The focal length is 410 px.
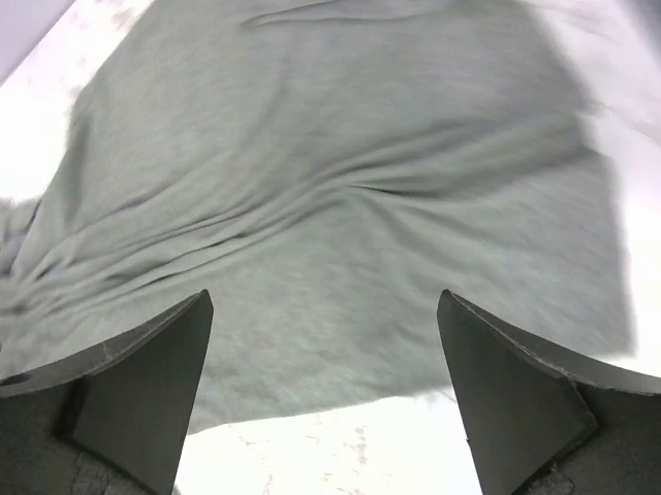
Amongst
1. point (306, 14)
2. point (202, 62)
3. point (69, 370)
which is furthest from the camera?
point (202, 62)

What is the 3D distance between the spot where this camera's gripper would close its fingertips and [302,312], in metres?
0.23

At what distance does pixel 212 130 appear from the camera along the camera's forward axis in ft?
1.26

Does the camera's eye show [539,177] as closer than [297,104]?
Yes

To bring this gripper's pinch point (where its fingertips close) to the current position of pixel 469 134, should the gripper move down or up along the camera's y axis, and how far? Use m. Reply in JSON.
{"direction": "up", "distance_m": 0.108}

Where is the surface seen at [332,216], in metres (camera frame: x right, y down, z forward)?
(0.003, -0.028, 0.352)

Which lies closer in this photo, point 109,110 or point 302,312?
point 302,312

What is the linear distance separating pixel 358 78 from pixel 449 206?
5.09 inches

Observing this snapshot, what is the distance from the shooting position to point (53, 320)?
48.8 cm

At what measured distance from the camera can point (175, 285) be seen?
0.42 meters

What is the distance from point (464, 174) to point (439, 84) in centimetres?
7.3

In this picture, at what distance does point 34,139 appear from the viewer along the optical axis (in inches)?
18.45

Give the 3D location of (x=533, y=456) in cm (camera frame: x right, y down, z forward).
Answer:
(4.2, 4.3, 8.2)

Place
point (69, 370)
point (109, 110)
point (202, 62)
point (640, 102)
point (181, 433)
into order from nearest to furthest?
point (69, 370) < point (181, 433) < point (640, 102) < point (202, 62) < point (109, 110)

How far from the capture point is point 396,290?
1.112ft

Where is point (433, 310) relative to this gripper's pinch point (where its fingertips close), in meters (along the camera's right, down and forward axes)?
(0.088, 0.030, 0.181)

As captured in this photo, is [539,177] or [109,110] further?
[109,110]

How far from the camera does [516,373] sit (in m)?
0.09

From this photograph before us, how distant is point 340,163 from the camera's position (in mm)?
345

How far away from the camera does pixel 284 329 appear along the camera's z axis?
14.92 inches

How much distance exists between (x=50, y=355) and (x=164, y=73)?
0.37 metres

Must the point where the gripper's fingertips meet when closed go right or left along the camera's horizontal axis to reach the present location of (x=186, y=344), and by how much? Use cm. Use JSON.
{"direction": "left", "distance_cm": 4.1}

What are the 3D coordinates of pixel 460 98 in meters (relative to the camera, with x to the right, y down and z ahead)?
(0.101, -0.115, 0.307)

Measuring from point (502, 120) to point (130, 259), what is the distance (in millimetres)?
386

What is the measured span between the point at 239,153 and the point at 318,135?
81mm

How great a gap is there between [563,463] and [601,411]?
0.055 ft

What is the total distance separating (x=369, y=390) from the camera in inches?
14.03
